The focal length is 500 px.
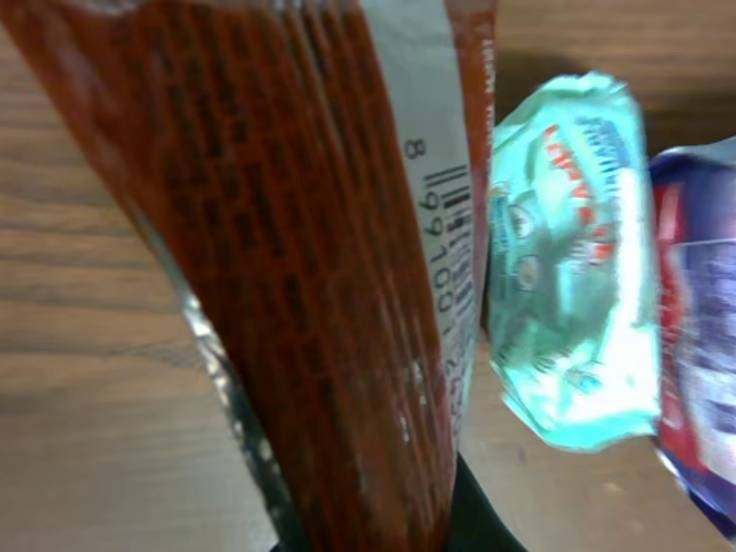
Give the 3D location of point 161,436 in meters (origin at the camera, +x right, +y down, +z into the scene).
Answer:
(-0.070, 0.054, 0.172)

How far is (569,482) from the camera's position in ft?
0.599

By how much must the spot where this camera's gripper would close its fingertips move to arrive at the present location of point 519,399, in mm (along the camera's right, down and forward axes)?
(40, 2, 47)

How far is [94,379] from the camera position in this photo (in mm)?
170

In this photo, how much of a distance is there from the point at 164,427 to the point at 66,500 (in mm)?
40

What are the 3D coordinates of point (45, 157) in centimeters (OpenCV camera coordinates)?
(-10.6, -3.9, 16.8)

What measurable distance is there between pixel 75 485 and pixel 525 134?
0.602 feet

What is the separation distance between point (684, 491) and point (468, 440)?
0.297ft

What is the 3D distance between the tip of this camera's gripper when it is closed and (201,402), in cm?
9.9

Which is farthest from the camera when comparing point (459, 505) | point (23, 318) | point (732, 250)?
point (23, 318)

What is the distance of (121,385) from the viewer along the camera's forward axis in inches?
6.72

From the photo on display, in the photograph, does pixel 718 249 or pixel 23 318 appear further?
pixel 23 318

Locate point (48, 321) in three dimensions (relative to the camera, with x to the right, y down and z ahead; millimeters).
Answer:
(-105, 15, 169)

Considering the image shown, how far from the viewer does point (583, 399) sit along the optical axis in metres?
0.136

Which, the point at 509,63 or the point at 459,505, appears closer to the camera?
the point at 459,505

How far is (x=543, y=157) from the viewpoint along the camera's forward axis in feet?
0.461

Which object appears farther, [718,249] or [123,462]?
[123,462]

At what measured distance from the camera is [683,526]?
0.611 ft

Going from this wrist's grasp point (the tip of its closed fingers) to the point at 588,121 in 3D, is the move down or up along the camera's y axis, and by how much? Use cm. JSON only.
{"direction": "up", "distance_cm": 7.8}

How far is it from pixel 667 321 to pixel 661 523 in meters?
0.092

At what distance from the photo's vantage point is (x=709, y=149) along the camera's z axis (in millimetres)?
140

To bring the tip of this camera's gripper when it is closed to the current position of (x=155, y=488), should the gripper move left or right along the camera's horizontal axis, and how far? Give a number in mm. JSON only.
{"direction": "left", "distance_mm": 76}

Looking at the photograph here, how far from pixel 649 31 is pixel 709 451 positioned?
0.152 meters

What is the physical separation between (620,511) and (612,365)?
3.47 inches

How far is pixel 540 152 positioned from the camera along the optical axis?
14.1cm

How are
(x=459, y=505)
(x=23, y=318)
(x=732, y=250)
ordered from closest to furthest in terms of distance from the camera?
(x=459, y=505) → (x=732, y=250) → (x=23, y=318)

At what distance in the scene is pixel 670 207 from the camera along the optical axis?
147 millimetres
